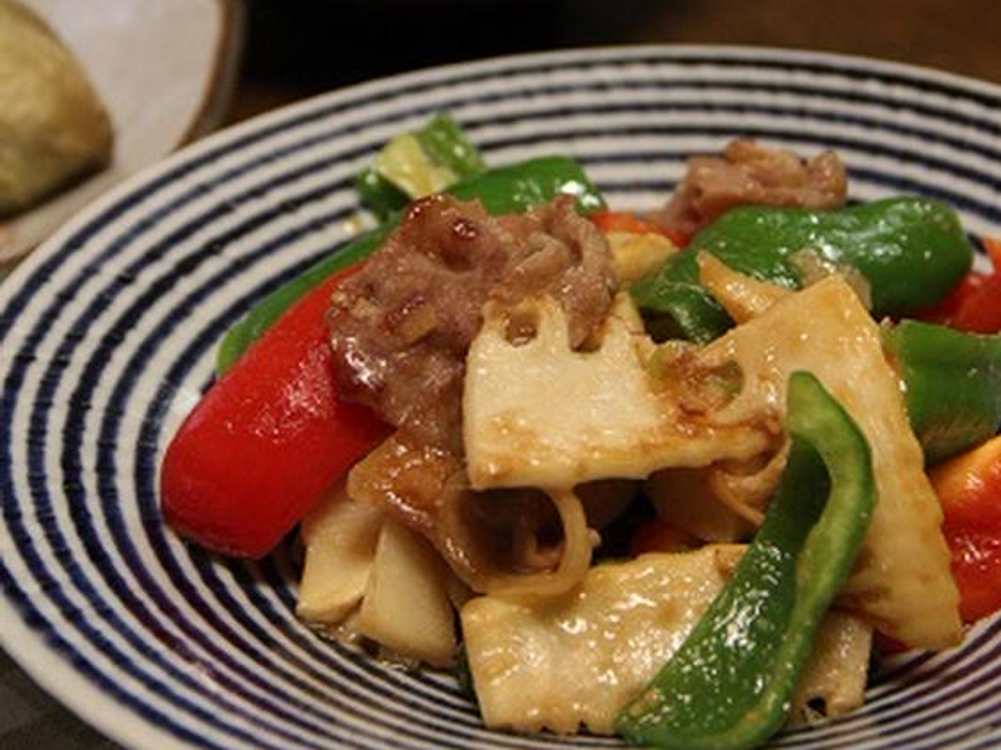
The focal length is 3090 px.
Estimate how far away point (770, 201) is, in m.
0.476
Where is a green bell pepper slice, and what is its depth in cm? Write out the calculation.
Pixel: (479, 187)
Edge pixels: (219, 343), (578, 162)
Span in pixels = sqrt((578 - 219)^2 + (343 - 162)^2) = 402 px
Real span ≈ 6.3 cm
Depth = focal length * real span / span in pixels = 3090 * 6.3 / 402 = 48.4 cm
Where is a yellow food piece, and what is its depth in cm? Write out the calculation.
Pixel: (626, 644)
Edge pixels: (466, 654), (868, 626)
Span in pixels = sqrt((868 - 466)^2 + (654 - 626)^2) = 403 px
Real span ≈ 5.4 cm
Depth = focal length * real span / span in pixels = 3090 * 5.4 / 403 = 41.4 cm
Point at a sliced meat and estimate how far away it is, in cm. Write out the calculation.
Pixel: (438, 331)
Edge pixels: (374, 502), (559, 199)
Span in pixels = sqrt((559 - 374)^2 + (502 - 199)^2) = 355 px
Real span ≈ 5.0 cm
Depth = focal length * real span / span in pixels = 3090 * 5.0 / 355 = 43.5 cm
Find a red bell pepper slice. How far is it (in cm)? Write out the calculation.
Pixel: (267, 439)
Edge pixels: (200, 542), (345, 272)
Span in pixels = sqrt((345 - 200)^2 + (542 - 272)^2) = 306 px
Real span ≈ 4.3 cm
Depth = focal length * real span / span in pixels = 3090 * 4.3 / 306 = 43.4 cm
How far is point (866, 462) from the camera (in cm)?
40.6
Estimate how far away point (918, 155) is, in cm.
50.8
